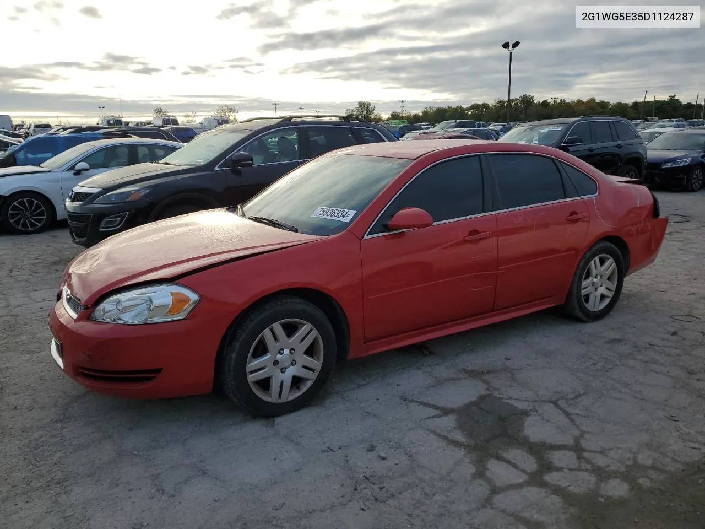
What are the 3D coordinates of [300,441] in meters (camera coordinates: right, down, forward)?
(-0.29, 0.98, 3.14)

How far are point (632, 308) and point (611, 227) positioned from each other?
975mm

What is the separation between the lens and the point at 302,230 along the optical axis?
12.3ft

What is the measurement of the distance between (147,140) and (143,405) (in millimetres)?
7816

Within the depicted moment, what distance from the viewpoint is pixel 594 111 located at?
2682 inches

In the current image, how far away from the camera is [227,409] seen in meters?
3.49

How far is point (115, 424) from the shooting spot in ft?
10.9

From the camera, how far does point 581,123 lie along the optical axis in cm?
1153

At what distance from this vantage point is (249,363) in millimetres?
3223

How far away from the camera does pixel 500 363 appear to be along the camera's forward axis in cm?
414

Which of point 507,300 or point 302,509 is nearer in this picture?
point 302,509

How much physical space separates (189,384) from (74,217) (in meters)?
4.77

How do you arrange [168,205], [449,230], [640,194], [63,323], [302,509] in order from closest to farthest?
[302,509] < [63,323] < [449,230] < [640,194] < [168,205]

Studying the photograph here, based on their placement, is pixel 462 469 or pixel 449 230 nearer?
pixel 462 469

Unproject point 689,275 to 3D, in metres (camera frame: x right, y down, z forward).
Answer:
(3.83, 0.13, 6.41)

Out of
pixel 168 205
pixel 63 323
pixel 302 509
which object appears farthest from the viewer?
pixel 168 205

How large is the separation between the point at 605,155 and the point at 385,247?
966 cm

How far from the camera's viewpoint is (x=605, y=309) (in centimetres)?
500

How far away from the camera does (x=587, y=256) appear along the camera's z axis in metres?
4.73

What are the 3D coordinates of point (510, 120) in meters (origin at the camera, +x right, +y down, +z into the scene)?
(17.97, -16.40, 64.25)

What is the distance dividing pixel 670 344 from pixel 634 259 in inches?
37.7

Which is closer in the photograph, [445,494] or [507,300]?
[445,494]

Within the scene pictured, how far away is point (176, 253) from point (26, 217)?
7477mm
